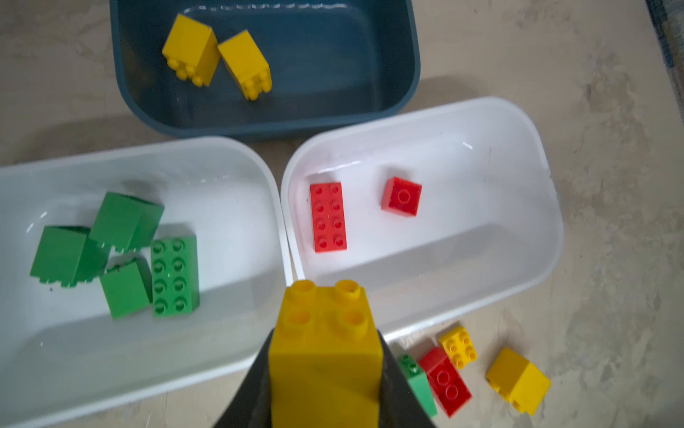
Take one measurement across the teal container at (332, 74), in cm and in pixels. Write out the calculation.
Physical size ≈ 24.2 cm
Edge pixels: (115, 70), (420, 70)
Size in pixels = 420 - 115 = 305 px
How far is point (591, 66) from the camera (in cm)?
32.2
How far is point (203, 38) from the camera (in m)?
0.217
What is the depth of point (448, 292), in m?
0.227
